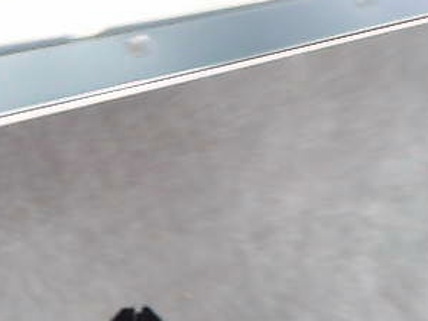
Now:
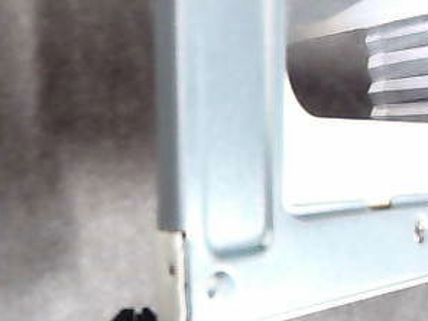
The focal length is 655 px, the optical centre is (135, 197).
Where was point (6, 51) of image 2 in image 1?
out of view
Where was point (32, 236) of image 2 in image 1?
out of view
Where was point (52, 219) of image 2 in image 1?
out of view
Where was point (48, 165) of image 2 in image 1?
out of view
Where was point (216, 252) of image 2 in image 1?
out of view
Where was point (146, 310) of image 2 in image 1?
on the gripper
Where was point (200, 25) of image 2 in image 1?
out of view
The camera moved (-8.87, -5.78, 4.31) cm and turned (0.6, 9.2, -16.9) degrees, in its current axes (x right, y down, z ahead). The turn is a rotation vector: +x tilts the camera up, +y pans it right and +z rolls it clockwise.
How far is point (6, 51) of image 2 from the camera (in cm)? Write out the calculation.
Same point in image 1: out of view, so can't triangulate
Depth by eye ≈ 14.4 cm
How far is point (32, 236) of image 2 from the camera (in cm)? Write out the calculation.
Same point in image 1: out of view, so can't triangulate
Depth by eye ≈ 15.1 cm
